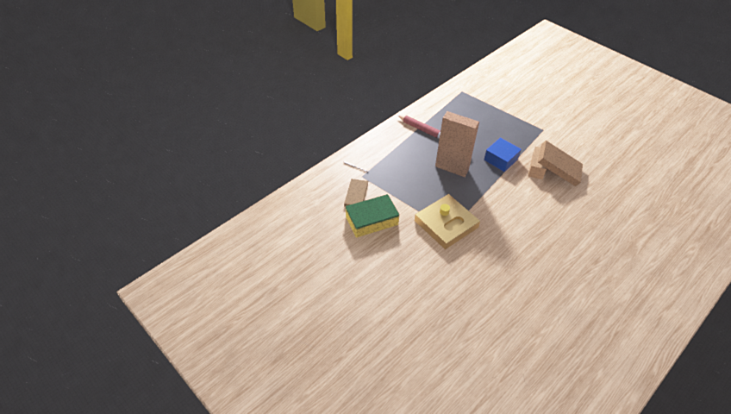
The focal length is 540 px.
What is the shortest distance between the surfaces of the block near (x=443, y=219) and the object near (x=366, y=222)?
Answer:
~3.4 cm
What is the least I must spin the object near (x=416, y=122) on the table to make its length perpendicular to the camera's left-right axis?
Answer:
~55°
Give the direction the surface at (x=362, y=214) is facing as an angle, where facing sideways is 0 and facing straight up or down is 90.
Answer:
~90°
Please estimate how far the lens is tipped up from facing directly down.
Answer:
~41°
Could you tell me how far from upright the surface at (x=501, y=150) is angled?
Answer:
~90°
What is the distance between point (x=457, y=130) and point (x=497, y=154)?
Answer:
~14.0 cm
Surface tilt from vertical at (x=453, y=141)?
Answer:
~0°
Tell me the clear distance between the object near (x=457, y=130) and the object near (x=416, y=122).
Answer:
~6.1 cm
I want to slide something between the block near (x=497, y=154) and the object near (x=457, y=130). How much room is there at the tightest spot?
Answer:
~5.2 cm
